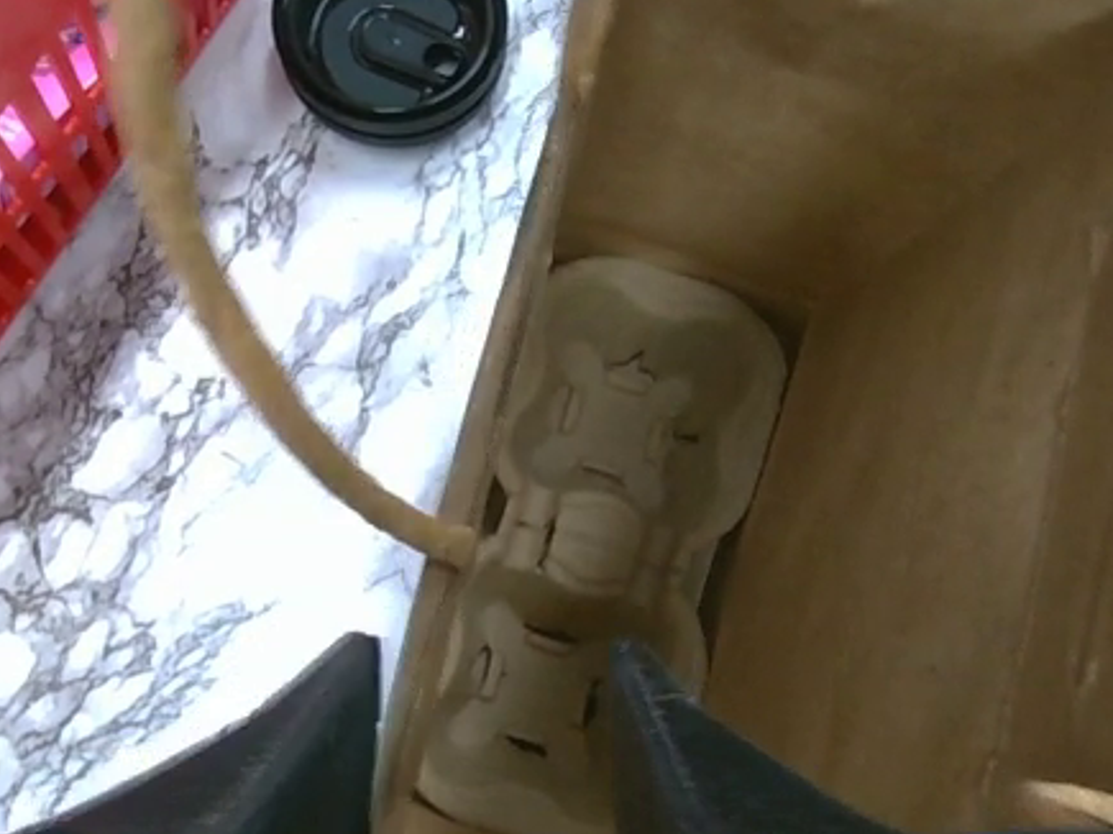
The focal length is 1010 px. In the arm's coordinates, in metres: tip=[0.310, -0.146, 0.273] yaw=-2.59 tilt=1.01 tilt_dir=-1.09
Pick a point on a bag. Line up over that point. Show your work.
Bag: pixel (922, 134)
Where the gripper would land: (454, 665)
Offset right in the image ≈ 0.113 m
Offset up in the image ≈ 0.130 m
Image right, in the arm's axes = (cos(yaw), sin(yaw)) = (cos(-2.59), sin(-2.59)) = (-0.852, -0.524)
Image up, in the arm's axes = (-sin(yaw), cos(yaw)) = (0.524, -0.852)
Move = offset right × image right + offset up × image up = 0.113 × (-0.852, -0.524) + 0.130 × (0.524, -0.852) = (-0.028, -0.170) m
Target = tip + move = (0.310, -0.146) + (-0.028, -0.170) = (0.282, -0.316) m
Distance to move = √((-0.028)² + (-0.170)²) = 0.172 m
Lined up already (within 0.02 m)? 0.172 ≥ 0.02, so no
